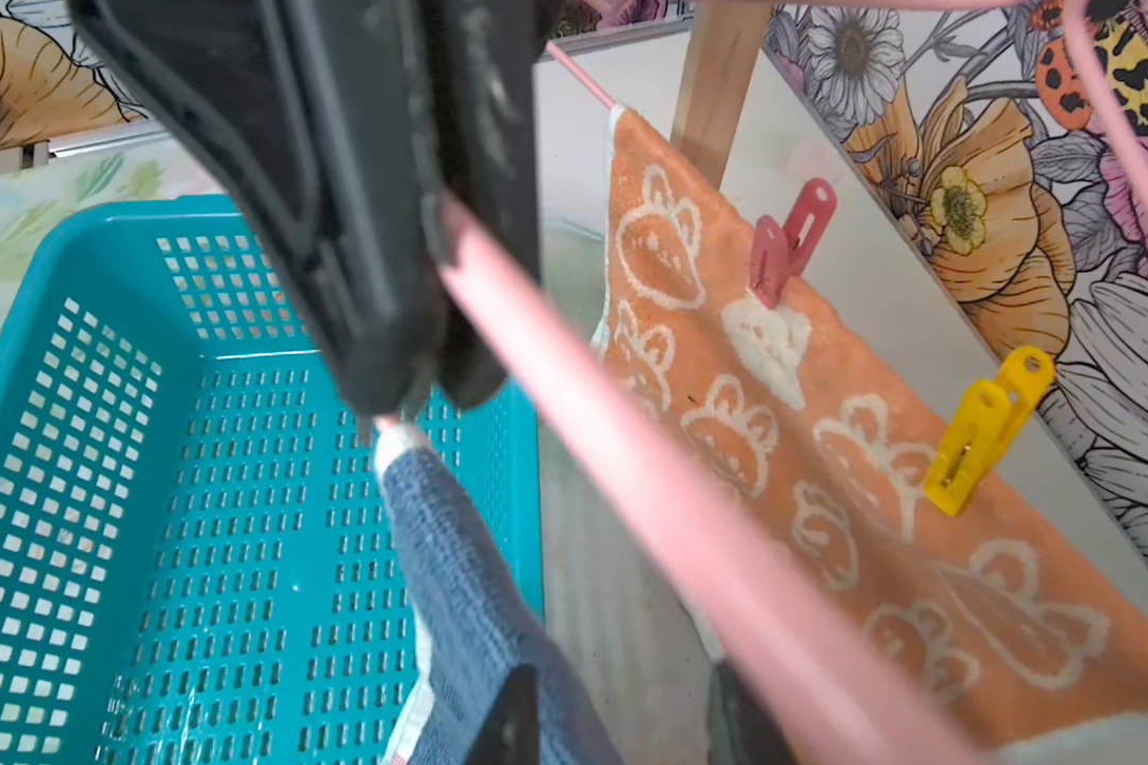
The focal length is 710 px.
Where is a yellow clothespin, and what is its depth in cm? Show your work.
Pixel: (985, 429)
Endpoints: (930, 502), (1037, 348)
Size in the image = √((1037 − 930)² + (502 − 348)²) = 188 px
Actual size ≈ 5.6 cm
Distance = focal length × actual size ÷ size in the image = 710 × 5.6 ÷ 188 = 21.1 cm
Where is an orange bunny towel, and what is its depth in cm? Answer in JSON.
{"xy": [835, 477], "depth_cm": 27.9}
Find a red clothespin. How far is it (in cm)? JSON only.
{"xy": [786, 257], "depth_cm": 23.3}
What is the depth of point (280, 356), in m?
0.47
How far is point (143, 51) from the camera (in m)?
0.08
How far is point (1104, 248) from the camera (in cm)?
44.4
